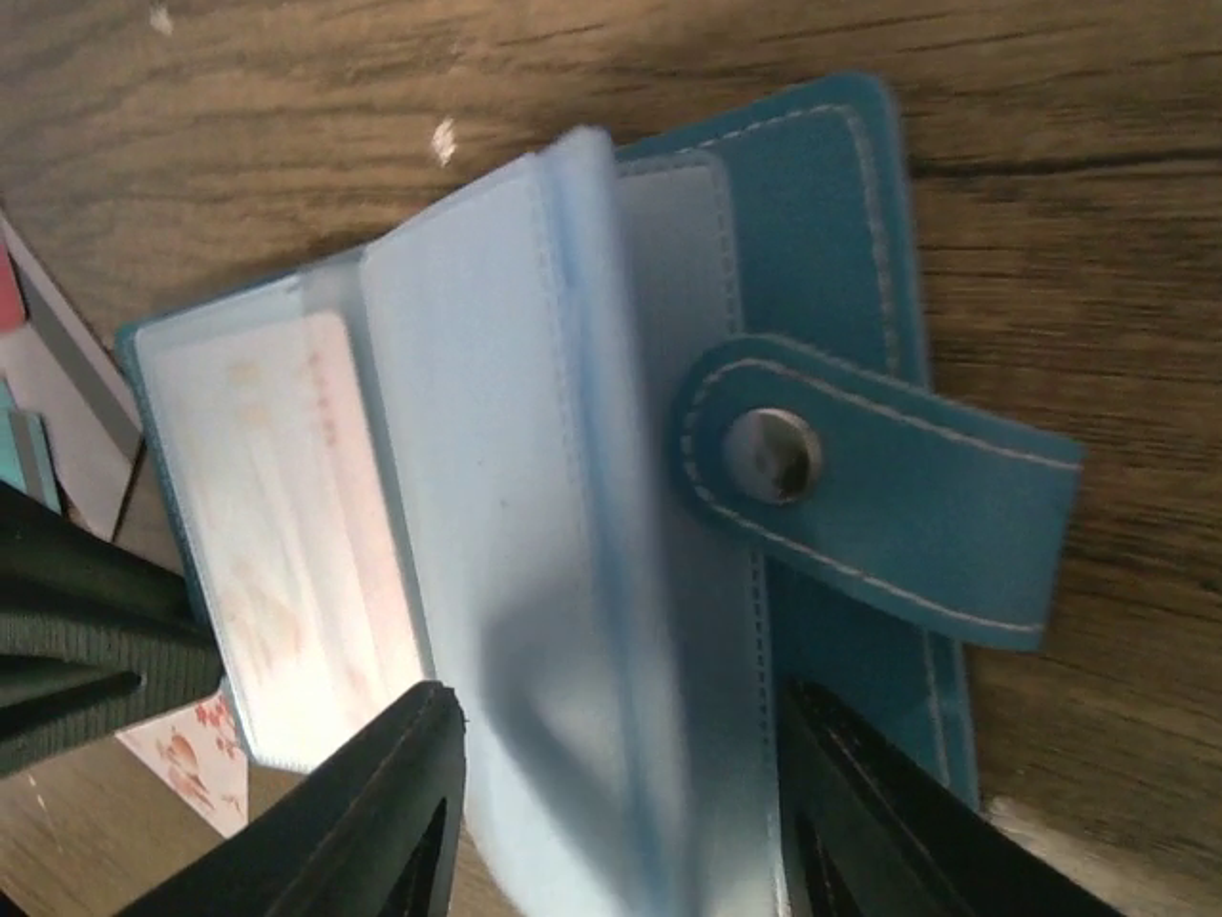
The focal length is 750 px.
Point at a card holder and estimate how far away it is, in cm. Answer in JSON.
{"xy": [566, 335], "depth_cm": 7.9}
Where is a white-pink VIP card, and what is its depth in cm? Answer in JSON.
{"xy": [188, 746], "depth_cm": 20.8}
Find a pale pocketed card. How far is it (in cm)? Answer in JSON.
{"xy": [264, 434], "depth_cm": 13.0}
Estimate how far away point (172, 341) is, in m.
0.14
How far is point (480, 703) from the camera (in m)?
0.11
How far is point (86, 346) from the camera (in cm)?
18.5
